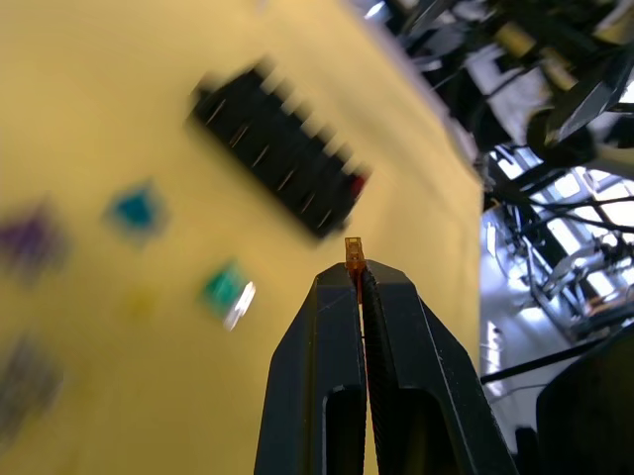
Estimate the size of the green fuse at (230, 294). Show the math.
Actual size ≈ 1.9 cm
Edges: (213, 276), (245, 311)
Size in the image = √((245 − 213)² + (311 − 276)²) = 47 px
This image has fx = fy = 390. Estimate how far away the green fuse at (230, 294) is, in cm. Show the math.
Distance from the camera = focal length × actual size ÷ size in the image = 390 × 1.9 ÷ 47 = 15.8 cm
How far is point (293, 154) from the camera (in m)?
0.20
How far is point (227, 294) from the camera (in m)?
0.16
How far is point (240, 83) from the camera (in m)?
0.19
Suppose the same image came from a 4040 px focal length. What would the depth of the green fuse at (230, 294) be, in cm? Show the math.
Distance from the camera = focal length × actual size ÷ size in the image = 4040 × 1.9 ÷ 47 = 163.3 cm
